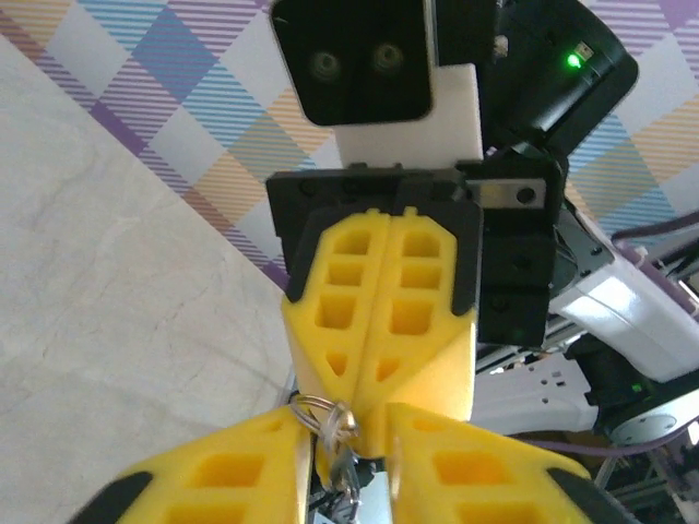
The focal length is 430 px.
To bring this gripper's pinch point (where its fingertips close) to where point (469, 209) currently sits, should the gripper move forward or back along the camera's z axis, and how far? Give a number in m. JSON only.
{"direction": "forward", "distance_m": 0.028}

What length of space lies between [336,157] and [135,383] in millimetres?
397

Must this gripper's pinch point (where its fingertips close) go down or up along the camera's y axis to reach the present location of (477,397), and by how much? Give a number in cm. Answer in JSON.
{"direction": "down", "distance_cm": 9.4}

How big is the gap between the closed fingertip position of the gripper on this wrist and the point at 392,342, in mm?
21

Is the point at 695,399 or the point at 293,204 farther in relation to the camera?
the point at 695,399

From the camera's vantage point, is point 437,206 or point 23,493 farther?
point 23,493

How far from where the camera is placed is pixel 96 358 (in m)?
0.40

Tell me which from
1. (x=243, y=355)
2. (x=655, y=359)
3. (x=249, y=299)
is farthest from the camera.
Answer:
(x=249, y=299)

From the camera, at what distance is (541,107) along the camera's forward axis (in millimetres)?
184

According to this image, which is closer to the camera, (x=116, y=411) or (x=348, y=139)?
(x=348, y=139)

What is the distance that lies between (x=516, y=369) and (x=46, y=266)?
46.6cm

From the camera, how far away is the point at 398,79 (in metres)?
0.12

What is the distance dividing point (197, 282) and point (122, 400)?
0.613 ft

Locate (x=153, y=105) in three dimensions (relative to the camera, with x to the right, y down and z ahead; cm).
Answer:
(-27.5, -22.9, 61.7)

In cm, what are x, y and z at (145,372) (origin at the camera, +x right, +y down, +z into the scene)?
(-19.8, 11.0, 42.8)

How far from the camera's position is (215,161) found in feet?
2.14

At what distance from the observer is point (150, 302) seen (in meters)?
0.48

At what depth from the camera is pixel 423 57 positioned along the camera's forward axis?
4.57 inches

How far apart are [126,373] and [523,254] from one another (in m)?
0.40

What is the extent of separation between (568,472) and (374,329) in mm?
48

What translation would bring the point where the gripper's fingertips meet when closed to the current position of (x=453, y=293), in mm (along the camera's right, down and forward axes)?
(25, -28, 9)

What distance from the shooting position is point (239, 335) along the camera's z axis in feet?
1.83

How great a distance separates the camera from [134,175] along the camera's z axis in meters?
0.57

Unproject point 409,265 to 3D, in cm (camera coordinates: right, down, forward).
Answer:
(1.7, 0.1, 11.0)

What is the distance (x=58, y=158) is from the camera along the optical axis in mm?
488

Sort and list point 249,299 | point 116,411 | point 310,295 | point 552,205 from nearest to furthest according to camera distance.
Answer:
1. point 310,295
2. point 552,205
3. point 116,411
4. point 249,299

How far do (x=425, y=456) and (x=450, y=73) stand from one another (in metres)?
0.10
